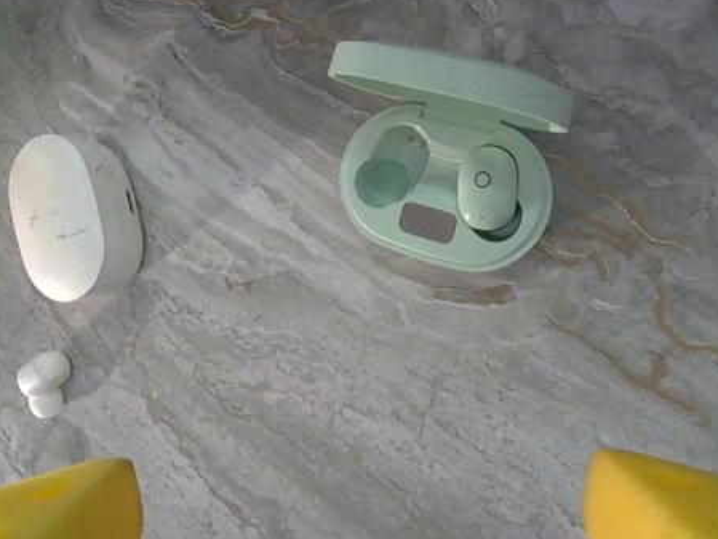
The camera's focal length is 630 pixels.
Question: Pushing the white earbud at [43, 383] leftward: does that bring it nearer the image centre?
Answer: No.

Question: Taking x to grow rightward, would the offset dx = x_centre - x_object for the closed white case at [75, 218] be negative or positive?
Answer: Positive.

